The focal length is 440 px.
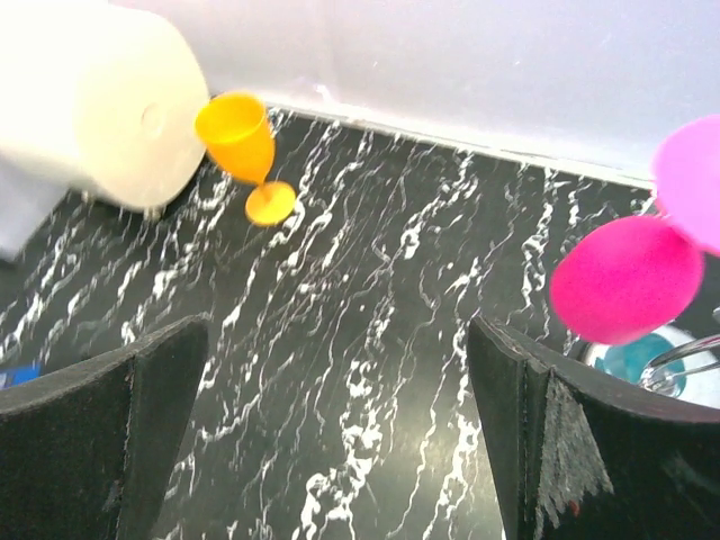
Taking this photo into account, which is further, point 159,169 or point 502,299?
point 159,169

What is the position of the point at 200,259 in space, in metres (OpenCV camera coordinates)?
(-0.226, -0.021, 0.624)

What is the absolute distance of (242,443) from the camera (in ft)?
1.643

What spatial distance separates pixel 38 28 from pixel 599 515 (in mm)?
654

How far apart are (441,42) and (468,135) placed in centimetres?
14.4

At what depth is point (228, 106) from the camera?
1.753 feet

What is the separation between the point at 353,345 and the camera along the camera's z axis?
53.8 centimetres

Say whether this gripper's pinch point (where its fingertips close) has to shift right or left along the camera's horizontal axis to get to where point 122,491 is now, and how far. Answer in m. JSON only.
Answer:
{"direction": "left", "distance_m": 0.042}

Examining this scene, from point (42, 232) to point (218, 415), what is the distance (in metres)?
0.437

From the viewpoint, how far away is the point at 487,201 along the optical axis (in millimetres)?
610

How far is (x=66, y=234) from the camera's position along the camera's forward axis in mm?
676

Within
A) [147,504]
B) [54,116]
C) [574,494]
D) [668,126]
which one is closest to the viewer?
[574,494]

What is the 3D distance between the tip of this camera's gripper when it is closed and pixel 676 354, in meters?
0.351

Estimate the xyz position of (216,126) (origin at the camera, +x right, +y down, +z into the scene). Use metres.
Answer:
(-0.177, -0.181, 0.539)

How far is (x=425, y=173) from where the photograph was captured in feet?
2.121

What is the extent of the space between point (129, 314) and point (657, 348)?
642mm

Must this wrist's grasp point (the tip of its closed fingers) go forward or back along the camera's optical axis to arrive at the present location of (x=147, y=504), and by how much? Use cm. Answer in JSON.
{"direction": "back", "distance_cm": 4.5}

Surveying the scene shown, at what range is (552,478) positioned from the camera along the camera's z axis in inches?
3.50

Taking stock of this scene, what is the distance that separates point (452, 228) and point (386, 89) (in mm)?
242

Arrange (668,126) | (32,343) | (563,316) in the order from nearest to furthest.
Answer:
(563,316) → (668,126) → (32,343)

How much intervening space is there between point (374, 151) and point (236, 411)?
418 millimetres

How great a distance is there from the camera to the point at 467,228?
594mm

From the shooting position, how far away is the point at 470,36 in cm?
54.7

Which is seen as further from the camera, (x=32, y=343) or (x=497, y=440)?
(x=32, y=343)

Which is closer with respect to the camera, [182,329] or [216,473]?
[182,329]

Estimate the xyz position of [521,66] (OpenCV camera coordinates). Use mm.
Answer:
(203, -261, 554)

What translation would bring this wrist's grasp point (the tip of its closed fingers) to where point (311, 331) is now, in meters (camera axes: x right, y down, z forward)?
(-0.054, 0.055, 0.405)
